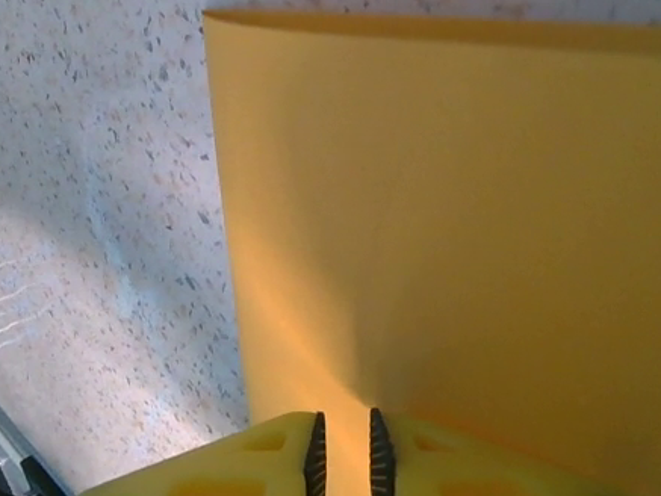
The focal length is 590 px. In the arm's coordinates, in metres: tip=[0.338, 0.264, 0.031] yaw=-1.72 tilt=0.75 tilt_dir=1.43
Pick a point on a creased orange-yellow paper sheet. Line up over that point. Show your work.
Creased orange-yellow paper sheet: pixel (499, 226)
Where the gripper would land: (410, 387)
Error right in the image ~ 0.014 m
Error up in the image ~ 0.036 m
Image right, in the arm's axes = (cos(yaw), sin(yaw)) = (cos(-1.72), sin(-1.72)) = (-0.149, -0.989)
Image up, in the arm's axes = (-sin(yaw), cos(yaw)) = (0.989, -0.149)
Move = error right * image right + error up * image up = 0.014 * (-0.149, -0.989) + 0.036 * (0.989, -0.149) = (0.034, -0.019) m
New position = tip + move = (0.338, 0.264) + (0.034, -0.019) = (0.372, 0.245) m
Length of the move = sqrt(0.034**2 + (-0.019)**2) = 0.039 m
Lined up before moving (within 0.02 m)? 0.039 >= 0.02, so no
